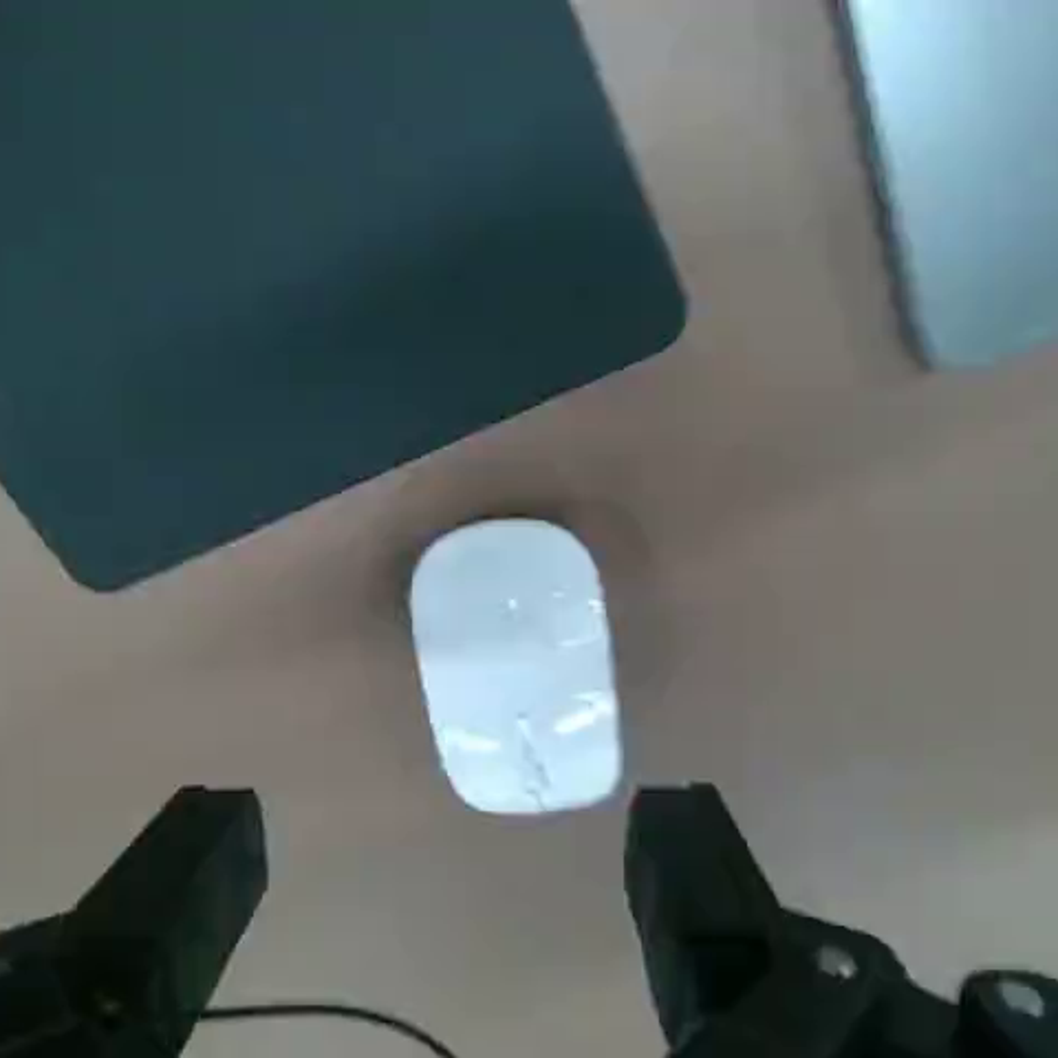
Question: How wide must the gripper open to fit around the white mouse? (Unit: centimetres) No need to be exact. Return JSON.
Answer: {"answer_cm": 6}

